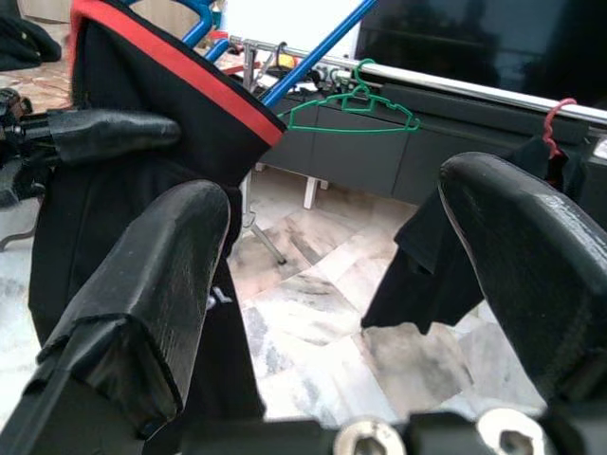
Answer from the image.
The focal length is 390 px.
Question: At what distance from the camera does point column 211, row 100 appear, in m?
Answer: around 0.271 m

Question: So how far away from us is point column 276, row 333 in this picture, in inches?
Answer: around 45.4 in

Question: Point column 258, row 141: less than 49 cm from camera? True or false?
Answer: true

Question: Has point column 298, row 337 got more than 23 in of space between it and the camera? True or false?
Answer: true

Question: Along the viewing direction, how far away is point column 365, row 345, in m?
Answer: around 1.144 m

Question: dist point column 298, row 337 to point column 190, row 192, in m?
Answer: around 1.115 m

